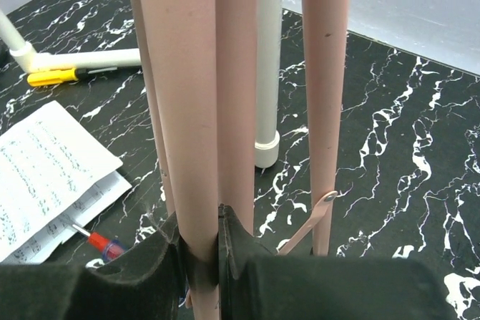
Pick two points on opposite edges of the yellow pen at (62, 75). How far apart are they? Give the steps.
True size: about 14.3 cm
Opposite edges: (27, 80), (116, 69)
Apparent size = sqrt((116 - 27)^2 + (80 - 69)^2) = 90 px
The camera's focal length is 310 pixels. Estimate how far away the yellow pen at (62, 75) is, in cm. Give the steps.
Distance = focal length * true size / apparent size = 310 * 14.3 / 90 = 49.3 cm
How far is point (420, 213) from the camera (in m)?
0.32
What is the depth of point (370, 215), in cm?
32.8
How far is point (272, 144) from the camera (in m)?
0.33
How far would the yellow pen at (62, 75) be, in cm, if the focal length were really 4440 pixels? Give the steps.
Distance = focal length * true size / apparent size = 4440 * 14.3 / 90 = 705.5 cm
